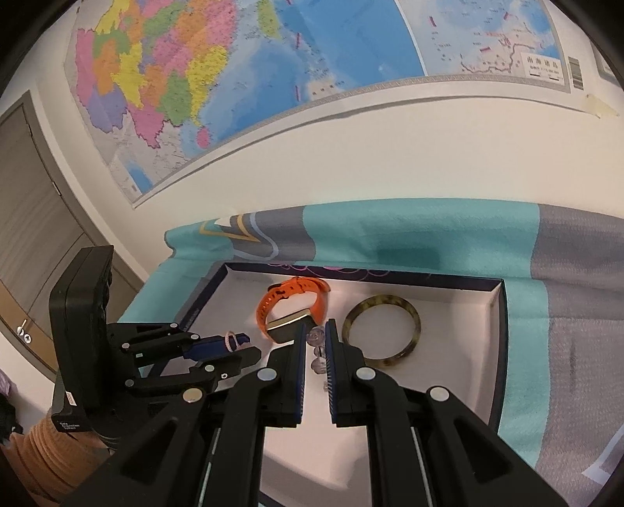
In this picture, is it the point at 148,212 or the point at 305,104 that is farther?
the point at 148,212

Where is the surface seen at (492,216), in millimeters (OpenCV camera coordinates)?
(159, -47, 164)

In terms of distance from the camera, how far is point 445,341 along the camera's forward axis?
0.487 feet

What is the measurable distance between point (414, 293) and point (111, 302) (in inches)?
61.06

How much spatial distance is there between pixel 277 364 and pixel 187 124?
13.15 inches

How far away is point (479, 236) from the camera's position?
179mm

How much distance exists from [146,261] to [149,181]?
30.88 inches

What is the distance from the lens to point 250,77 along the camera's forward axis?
0.179 metres

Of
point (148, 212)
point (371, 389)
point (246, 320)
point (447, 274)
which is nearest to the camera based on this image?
point (371, 389)

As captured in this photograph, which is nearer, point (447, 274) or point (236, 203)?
point (447, 274)

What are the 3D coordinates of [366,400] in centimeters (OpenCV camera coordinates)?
(1.7, 4.3, 6.9)

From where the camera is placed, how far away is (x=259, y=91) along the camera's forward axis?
0.621ft

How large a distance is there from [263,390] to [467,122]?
0.221 metres

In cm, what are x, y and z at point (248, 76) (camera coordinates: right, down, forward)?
(-6.6, -19.7, 17.8)

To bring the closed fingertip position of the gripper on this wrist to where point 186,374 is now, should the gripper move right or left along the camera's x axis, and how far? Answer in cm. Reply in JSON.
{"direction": "left", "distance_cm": 8.5}

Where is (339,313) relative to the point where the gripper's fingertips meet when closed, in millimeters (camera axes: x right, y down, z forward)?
(22, 1, 74)

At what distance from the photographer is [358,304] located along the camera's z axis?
0.192 metres

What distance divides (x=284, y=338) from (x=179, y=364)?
0.442ft

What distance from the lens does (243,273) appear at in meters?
0.284

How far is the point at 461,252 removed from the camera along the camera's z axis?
0.651 ft

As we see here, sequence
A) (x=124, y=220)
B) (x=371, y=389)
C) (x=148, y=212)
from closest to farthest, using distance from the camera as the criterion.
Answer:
(x=371, y=389) < (x=148, y=212) < (x=124, y=220)

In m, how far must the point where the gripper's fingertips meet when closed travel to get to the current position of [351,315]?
0.068

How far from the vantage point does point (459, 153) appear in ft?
0.517

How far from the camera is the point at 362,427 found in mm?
132

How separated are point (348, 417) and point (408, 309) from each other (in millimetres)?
127

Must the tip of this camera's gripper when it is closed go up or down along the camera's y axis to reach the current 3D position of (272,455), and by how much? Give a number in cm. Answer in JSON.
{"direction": "down", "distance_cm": 10.1}
